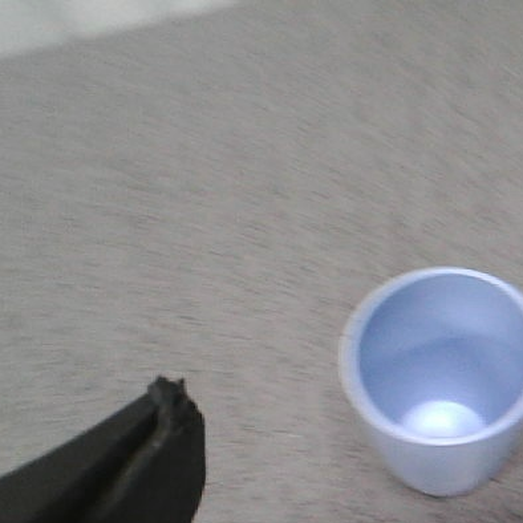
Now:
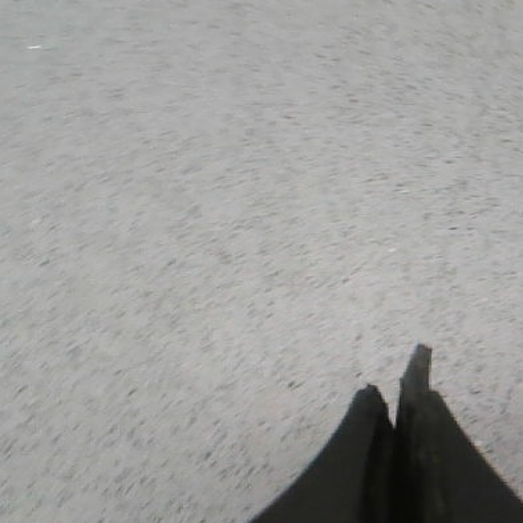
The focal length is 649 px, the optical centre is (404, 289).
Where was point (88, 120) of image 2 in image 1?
out of view
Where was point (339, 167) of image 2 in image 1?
[233, 359]
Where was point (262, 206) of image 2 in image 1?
hidden
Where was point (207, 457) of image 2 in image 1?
out of view
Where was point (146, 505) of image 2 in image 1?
out of view
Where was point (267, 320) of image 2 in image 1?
out of view
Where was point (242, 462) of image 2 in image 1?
out of view
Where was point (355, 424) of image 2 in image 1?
on the gripper
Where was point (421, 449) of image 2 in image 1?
on the gripper
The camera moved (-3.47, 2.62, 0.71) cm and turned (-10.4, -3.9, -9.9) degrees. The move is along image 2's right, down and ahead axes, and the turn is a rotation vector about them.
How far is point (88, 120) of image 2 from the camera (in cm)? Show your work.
Same point in image 1: out of view, so can't triangulate
Depth by eye ≈ 39.6 cm
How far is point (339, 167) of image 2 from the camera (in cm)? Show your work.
Same point in image 1: (233, 359)
Lens distortion: small
Corrected for the turn = (233, 359) rotated by (10.4, 3.9, 9.9) degrees = (280, 215)
Disparity in x = 280 - 339 = -59 px
Pixels from centre = 280 - 404 = -124 px
Depth = (focal length * move right - pixels from centre * move ahead) / disparity = (649 * (-3.47) - (-124) * 0.71) / (-59) = (-2252.03 - (-88.04)) / (-59) = -2163.99 / (-59) = 36.7 cm
